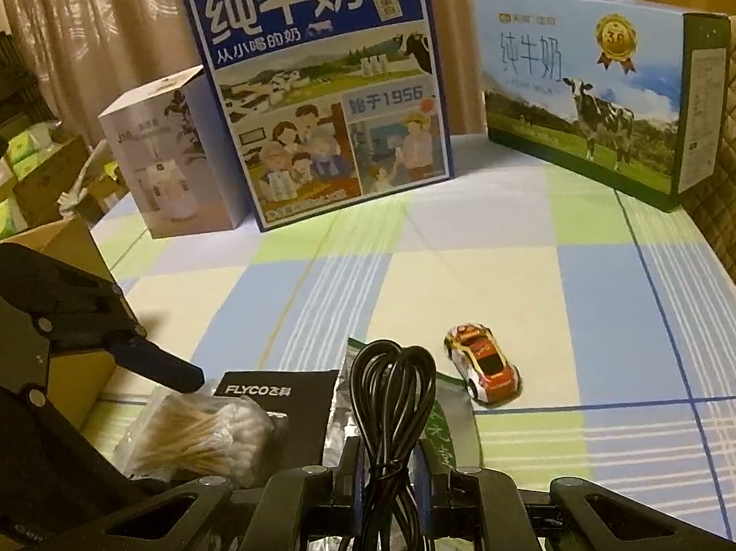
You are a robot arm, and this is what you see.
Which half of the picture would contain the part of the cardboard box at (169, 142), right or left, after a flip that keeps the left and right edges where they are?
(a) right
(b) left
(b)
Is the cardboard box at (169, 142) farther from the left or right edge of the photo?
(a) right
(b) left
(a)
